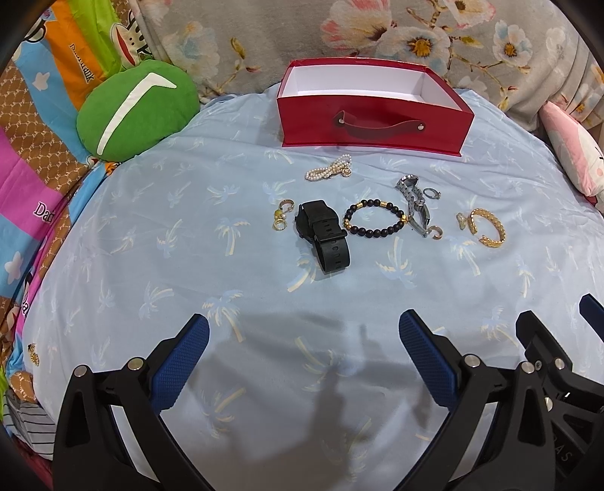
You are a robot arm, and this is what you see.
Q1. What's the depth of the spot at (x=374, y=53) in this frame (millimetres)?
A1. That's 427 mm.

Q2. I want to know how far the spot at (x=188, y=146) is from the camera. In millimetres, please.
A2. Roughly 410 mm.

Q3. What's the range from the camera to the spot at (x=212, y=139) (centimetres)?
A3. Roughly 41.0 cm from the viewpoint.

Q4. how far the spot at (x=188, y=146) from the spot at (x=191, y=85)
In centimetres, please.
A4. Approximately 28.5 cm.

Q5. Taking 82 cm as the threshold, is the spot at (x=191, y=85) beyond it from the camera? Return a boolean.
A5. false

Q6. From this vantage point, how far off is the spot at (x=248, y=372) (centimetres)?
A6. Estimated at 16.3 cm.

